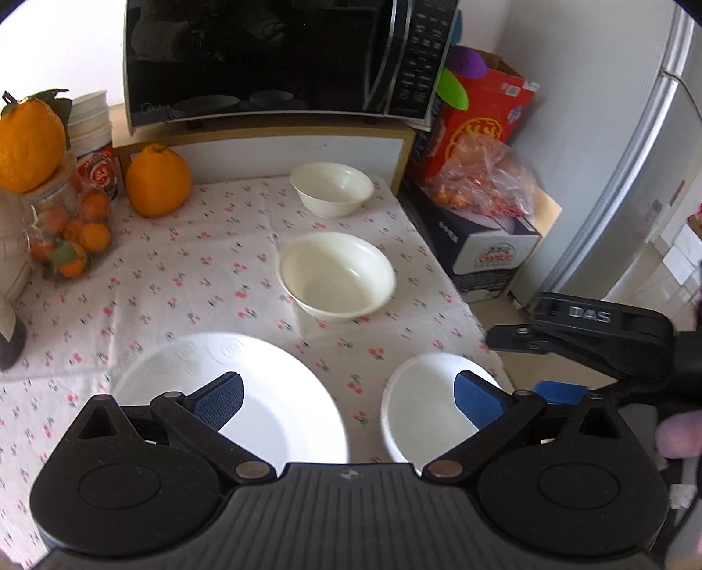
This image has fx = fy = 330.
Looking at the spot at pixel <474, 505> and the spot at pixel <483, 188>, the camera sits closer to the spot at pixel <474, 505>.
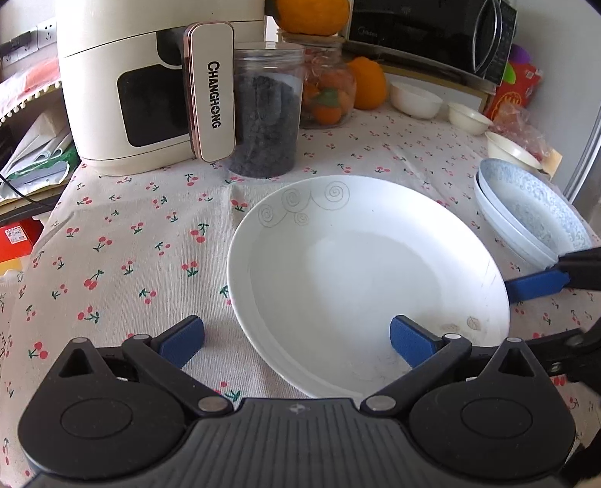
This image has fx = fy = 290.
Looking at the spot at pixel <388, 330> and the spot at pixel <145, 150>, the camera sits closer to the spot at pixel <388, 330>.
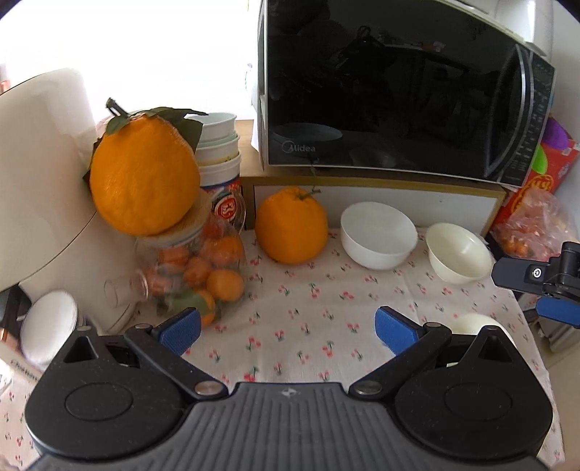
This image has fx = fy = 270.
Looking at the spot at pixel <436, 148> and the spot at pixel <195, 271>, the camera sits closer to the spot at pixel <195, 271>.
